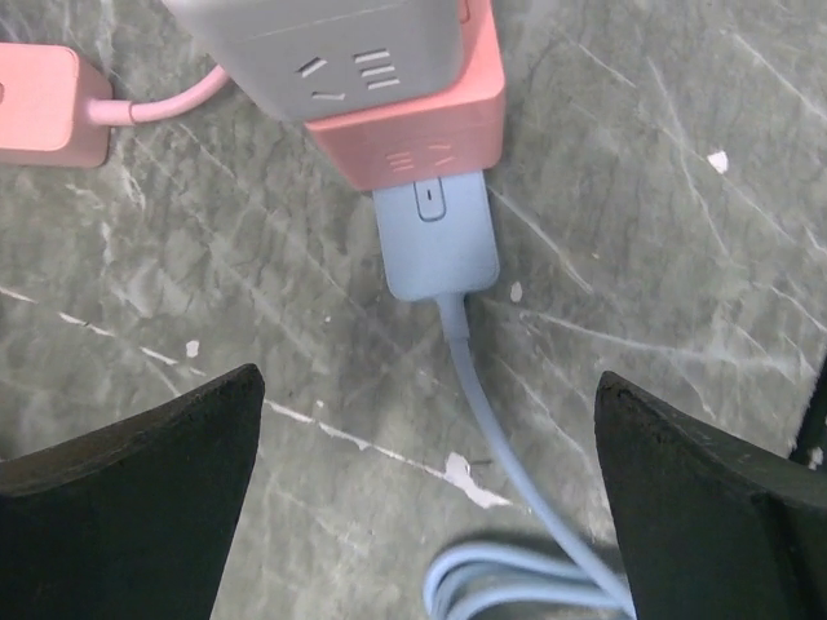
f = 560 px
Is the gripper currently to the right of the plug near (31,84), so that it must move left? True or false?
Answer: true
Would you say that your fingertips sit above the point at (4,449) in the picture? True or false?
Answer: true
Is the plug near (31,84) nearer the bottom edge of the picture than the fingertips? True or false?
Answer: false
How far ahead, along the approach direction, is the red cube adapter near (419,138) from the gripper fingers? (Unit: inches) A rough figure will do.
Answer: about 3 in
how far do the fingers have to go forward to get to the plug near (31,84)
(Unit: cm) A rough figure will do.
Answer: about 13 cm
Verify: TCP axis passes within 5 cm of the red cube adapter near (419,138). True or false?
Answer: true
